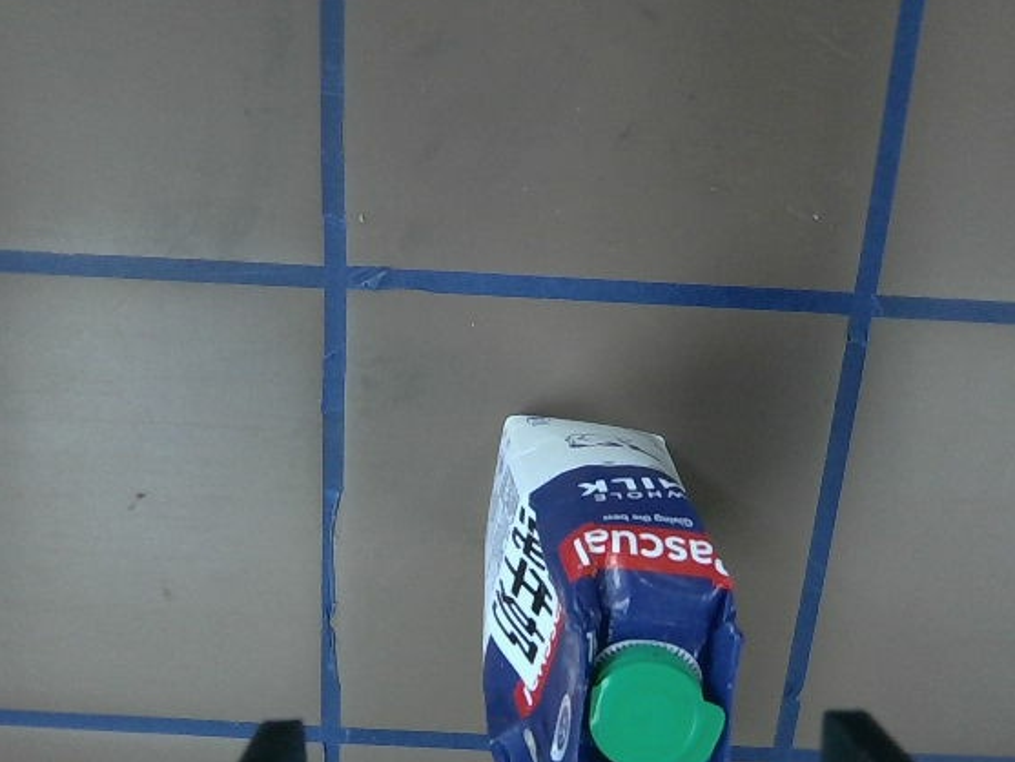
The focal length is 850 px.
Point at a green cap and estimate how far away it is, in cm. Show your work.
Location: (651, 720)
Opposite edges: (591, 707), (717, 707)
Size in pixels = 717 - 591 = 126 px
True size ≈ 3.2 cm
Distance = focal length * true size / size in pixels = 850 * 3.2 / 126 = 21.6 cm
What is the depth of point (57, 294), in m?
0.378
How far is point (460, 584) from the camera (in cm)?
41.6
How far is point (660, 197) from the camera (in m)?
0.363
